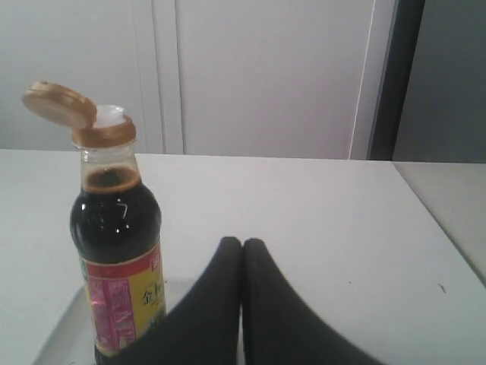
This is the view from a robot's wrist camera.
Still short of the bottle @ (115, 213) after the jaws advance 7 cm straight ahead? yes
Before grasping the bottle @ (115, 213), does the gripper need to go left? yes
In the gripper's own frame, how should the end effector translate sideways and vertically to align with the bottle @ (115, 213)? left 8.5 cm; down 4.9 cm
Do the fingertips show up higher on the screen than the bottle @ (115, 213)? no
